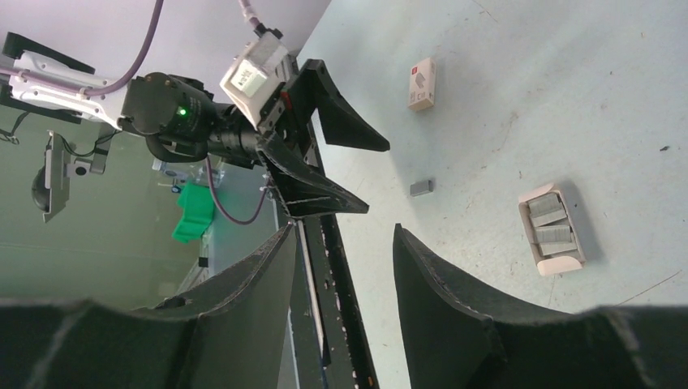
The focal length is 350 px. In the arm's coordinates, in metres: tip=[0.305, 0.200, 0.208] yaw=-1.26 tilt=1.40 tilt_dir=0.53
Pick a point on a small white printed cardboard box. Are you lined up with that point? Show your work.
Small white printed cardboard box: at (421, 84)
Spot straight below the gripper: (549, 280)
Gap right in the picture ≈ -0.083 m
Gap up in the picture ≈ 0.232 m
Picture right, in the arm's axes = (cos(yaw), sin(yaw)) = (cos(-1.26), sin(-1.26)) = (0.306, -0.952)
Picture up, in the arm's axes = (-sin(yaw), cos(yaw)) = (0.952, 0.306)
Move = gap right * picture right + gap up * picture up = -0.083 * (0.306, -0.952) + 0.232 * (0.952, 0.306) = (0.195, 0.150) m
Target = tip + move = (0.305, 0.200) + (0.195, 0.150) = (0.500, 0.350) m
Length of the move = sqrt(0.195^2 + 0.150^2) = 0.246 m
Lined up (within 0.02 m)? 0.246 >= 0.02, so no
